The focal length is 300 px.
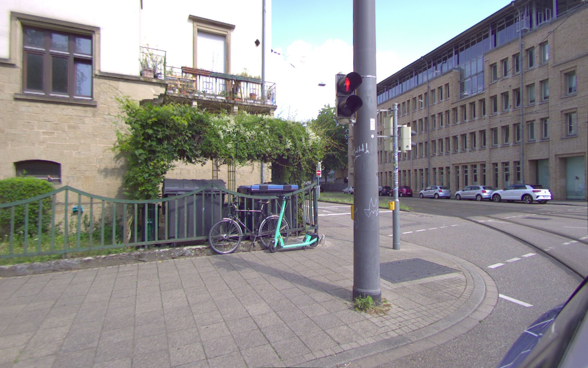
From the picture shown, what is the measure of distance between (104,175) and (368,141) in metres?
7.97

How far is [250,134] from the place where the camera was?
705 centimetres

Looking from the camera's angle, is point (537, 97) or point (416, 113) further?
point (416, 113)

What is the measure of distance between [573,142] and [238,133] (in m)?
30.1

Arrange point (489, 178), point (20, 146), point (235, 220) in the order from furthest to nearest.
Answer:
point (489, 178), point (20, 146), point (235, 220)

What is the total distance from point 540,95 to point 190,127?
32711mm

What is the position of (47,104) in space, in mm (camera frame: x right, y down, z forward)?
(-6526, -1970, 8175)

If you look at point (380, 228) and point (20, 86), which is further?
point (380, 228)

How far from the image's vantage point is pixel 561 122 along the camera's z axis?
25.5 meters

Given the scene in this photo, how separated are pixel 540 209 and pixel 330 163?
50.0 metres

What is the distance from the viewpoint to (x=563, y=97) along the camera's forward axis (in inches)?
998

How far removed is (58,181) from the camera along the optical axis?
838 centimetres

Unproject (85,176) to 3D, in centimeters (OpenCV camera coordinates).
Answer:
(-571, -11, 850)

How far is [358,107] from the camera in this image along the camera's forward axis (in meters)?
3.80

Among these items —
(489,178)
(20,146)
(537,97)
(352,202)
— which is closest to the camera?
(20,146)

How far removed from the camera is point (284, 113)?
7633mm

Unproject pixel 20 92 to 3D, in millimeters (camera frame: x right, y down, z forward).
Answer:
(-7043, -2204, 7950)

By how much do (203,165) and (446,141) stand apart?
35021 millimetres

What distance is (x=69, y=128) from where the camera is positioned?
836 cm

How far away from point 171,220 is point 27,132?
5.25 meters

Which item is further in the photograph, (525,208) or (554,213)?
(525,208)

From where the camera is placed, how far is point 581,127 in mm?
24191

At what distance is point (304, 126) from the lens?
7820 mm
